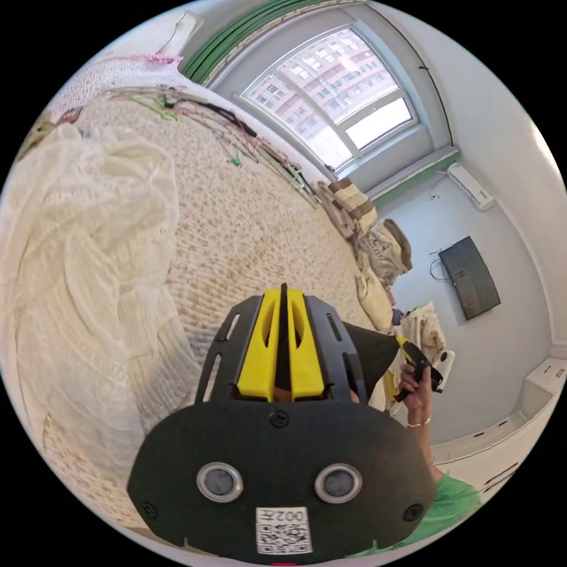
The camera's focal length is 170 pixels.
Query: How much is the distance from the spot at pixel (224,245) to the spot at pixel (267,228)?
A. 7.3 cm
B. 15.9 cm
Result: B.
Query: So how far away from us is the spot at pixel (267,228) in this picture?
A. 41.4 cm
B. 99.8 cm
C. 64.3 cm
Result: A.
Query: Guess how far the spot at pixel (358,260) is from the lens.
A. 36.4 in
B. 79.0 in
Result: A.
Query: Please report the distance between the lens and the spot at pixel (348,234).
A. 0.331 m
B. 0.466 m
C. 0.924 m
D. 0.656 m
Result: C.
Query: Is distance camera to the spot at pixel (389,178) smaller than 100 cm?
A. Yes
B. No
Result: B.
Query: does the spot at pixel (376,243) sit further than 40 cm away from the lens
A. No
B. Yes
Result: B.
